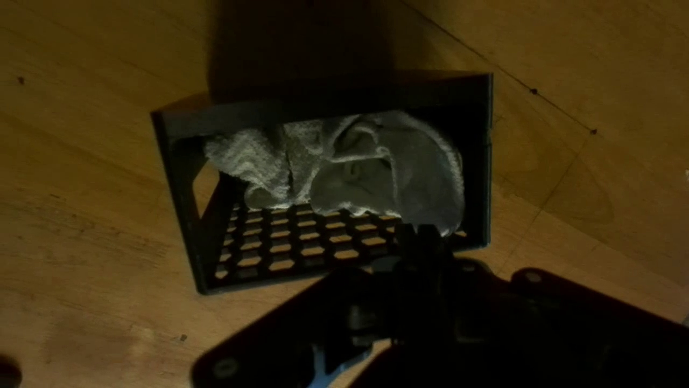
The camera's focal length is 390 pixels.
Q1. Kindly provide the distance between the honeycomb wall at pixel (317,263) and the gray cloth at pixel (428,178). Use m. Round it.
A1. about 0.07 m

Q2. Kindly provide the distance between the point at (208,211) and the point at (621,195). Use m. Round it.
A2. about 0.35 m

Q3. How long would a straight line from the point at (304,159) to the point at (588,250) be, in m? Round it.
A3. about 0.29 m

